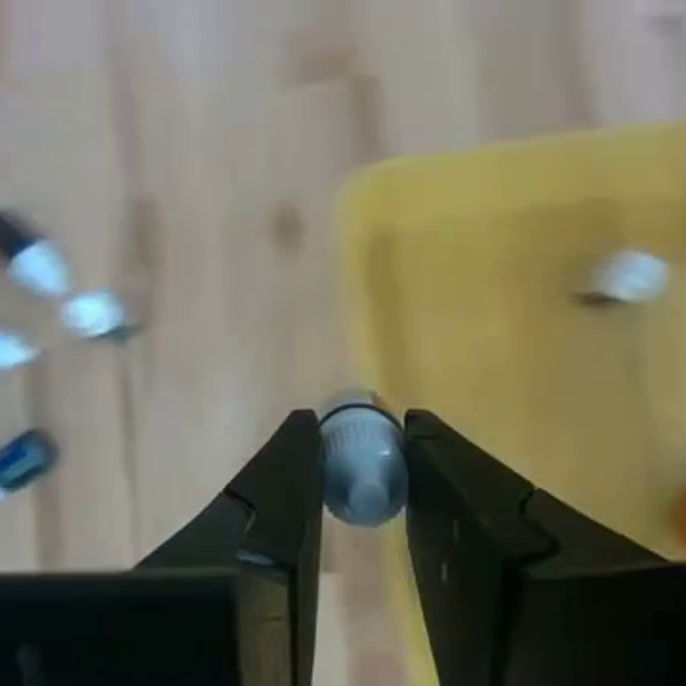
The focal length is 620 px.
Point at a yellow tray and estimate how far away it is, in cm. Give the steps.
Position in the image: (631, 399)
Edge pixels: (627, 128), (684, 483)
Size in pixels = sqrt((684 - 627)**2 + (483 - 128)**2) = 360 px
Physical size ~ 15.7 cm
Distance = focal length * physical size / size in pixels = 620 * 15.7 / 360 = 27.0 cm
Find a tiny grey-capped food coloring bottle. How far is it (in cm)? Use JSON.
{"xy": [361, 429], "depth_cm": 10.0}
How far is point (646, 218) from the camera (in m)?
0.275
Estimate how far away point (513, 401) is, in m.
0.271
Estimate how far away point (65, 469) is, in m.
0.277
